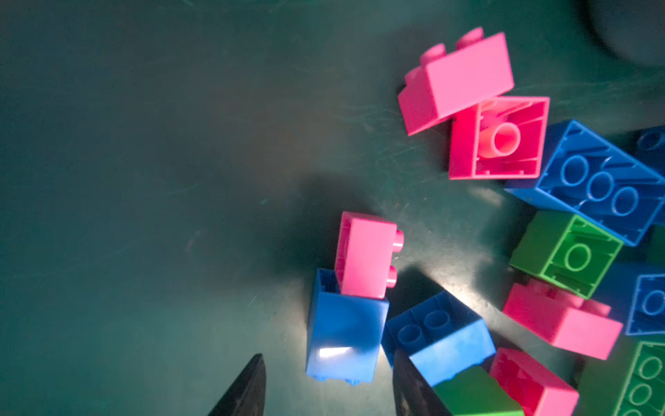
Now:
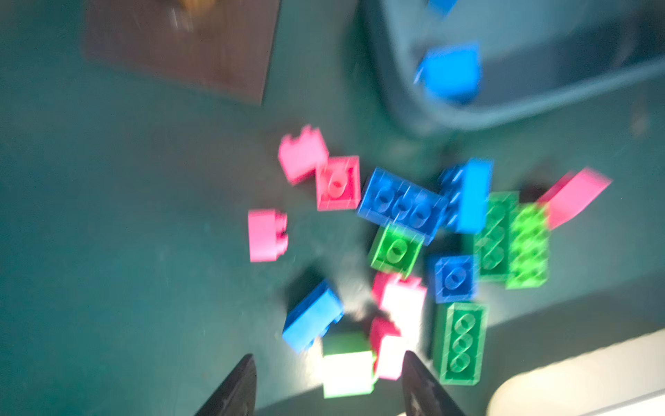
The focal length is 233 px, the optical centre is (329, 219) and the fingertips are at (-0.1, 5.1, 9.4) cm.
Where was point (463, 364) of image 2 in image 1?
out of view
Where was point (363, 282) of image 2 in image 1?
[496, 296]
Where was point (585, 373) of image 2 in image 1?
out of view
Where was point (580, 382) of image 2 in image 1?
out of view
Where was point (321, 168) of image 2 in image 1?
[482, 109]
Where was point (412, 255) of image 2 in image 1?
[605, 261]
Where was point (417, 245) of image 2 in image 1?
[615, 247]
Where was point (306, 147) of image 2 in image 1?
[469, 68]
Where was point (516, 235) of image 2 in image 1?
out of view
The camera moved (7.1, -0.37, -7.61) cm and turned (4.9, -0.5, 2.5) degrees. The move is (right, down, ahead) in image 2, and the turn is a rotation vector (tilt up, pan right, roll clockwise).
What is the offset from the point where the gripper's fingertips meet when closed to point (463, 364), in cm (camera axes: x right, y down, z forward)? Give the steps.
Same point in image 1: out of view, so can't triangulate
Depth: about 20.0 cm
Right of the camera: about 11.6 cm
Down from the camera: about 11.6 cm
Offset = (right, down, depth) - fingertips = (11.6, 11.6, 20.0) - (-0.1, 5.1, 9.4) = (11.7, 6.5, 10.6) cm
Would the fingertips close on that exact spot? no
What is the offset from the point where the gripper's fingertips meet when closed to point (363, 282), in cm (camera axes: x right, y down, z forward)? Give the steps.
Same point in image 1: (496, 296)
Lens distortion: small
Corrected for the turn = (496, 296) rotated by (-4.9, 0.5, -2.5) degrees = (508, 312)
Disparity in x = 508 - 363 = 145 px
Pixels from centre = 508 - 329 = 179 px
Depth = (focal length * move right - pixels from centre * move ahead) / disparity = (233 * 7.1 - 179 * (-7.61)) / 145 = (1654.3 - (-1362.19)) / 145 = 3016.49 / 145 = 20.8 cm
Right of the camera: about 3.1 cm
Down from the camera: about 5.2 cm
Offset = (right, down, depth) - fingertips = (3.1, 5.2, 20.8) - (-0.1, 5.1, 9.4) = (3.2, 0.1, 11.4) cm
Would the fingertips close on that exact spot? no
